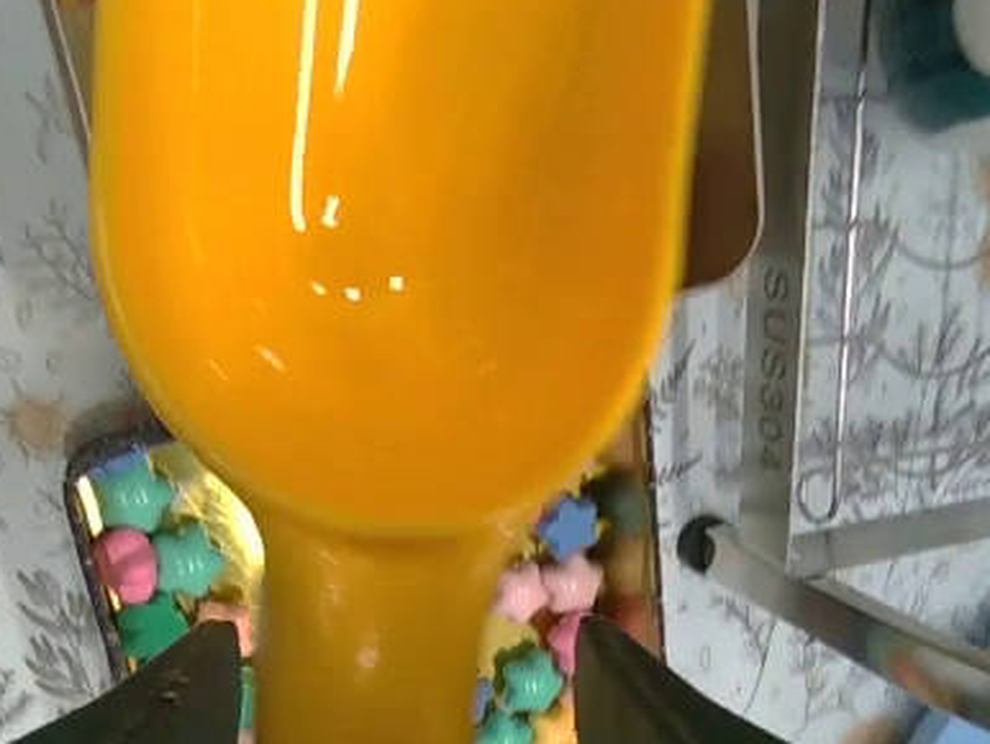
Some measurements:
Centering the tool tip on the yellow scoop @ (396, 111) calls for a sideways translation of 0.1 centimetres left.
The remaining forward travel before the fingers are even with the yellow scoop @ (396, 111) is 2.4 centimetres.
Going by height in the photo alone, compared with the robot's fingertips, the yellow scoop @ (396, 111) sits higher.
